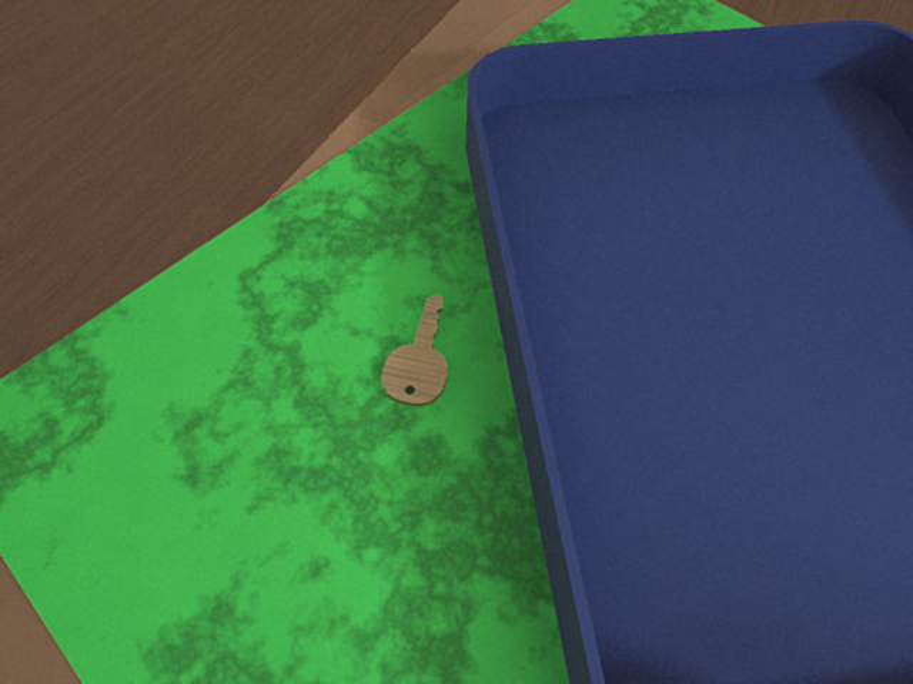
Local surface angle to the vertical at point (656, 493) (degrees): 90
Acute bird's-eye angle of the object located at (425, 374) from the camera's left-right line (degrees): 77
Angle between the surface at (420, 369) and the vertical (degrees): 90
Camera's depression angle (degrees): 61
